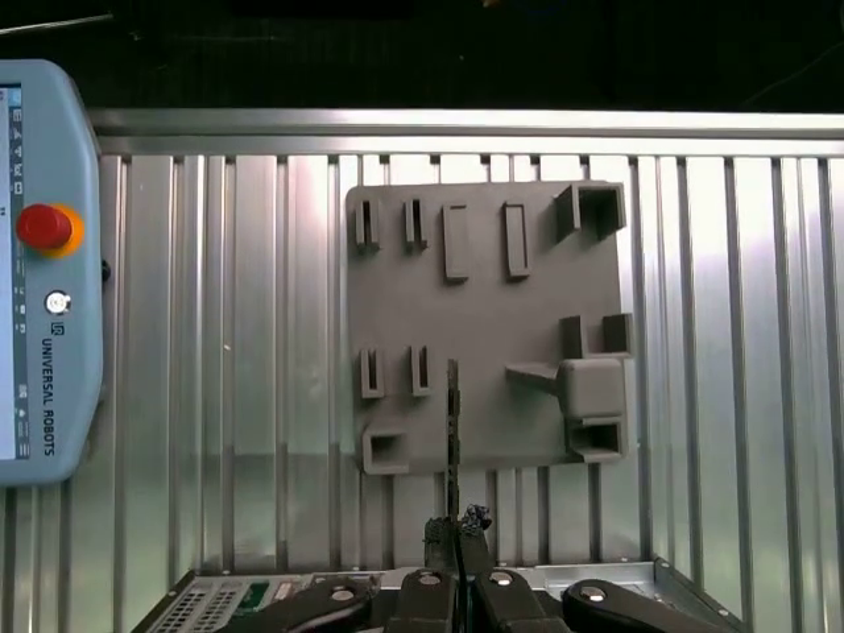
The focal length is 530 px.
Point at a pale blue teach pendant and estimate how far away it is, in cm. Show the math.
Pixel: (41, 330)
Opposite edges: (51, 63), (51, 482)
Size in the image = 482 - 63 = 419 px
True size: about 29.1 cm
Distance = focal length * true size / size in the image = 530 * 29.1 / 419 = 36.8 cm
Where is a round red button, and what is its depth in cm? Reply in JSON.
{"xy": [44, 226], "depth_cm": 33.4}
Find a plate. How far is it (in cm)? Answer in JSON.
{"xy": [488, 317], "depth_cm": 39.4}
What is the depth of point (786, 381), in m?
0.410
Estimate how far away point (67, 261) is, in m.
0.352
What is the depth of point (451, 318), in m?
0.393
